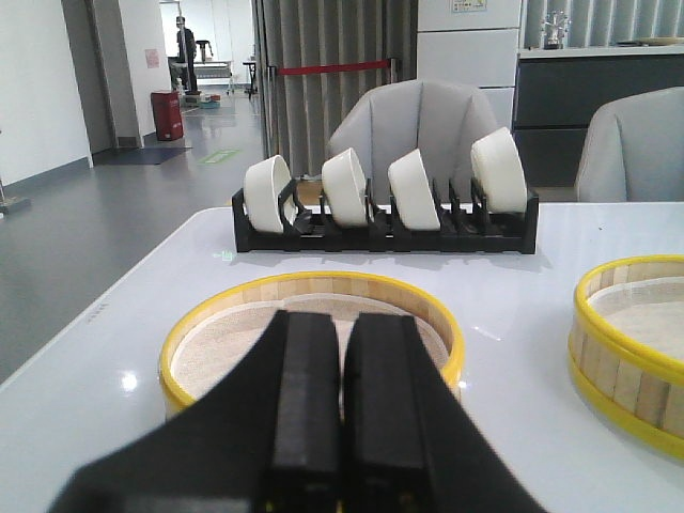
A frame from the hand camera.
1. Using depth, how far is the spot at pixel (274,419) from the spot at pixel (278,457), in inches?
0.3 inches
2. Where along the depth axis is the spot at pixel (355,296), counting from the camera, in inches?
19.6 inches
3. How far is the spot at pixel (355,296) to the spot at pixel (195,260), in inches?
12.1 inches
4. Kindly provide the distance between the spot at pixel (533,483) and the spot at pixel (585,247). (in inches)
18.0 inches
